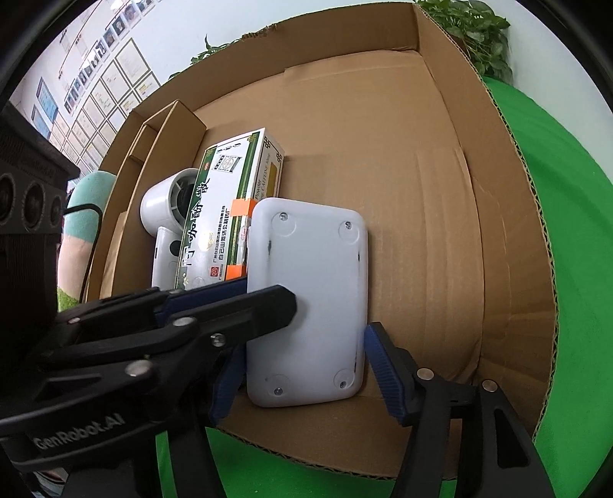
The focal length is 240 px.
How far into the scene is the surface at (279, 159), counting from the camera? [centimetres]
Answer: Measured from the camera, the surface at (279, 159) is 17.3 cm away.
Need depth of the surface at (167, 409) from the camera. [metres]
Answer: Relative to the camera, the surface at (167, 409) sits at a depth of 0.045 m.
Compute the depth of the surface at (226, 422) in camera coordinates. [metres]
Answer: Along the camera's viewing axis, the surface at (226, 422) is 0.088 m out.
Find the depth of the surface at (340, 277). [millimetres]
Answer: In this image, the depth of the surface at (340, 277) is roughly 117 mm.
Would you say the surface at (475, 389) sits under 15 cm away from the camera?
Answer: yes
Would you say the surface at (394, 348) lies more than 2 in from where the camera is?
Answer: yes
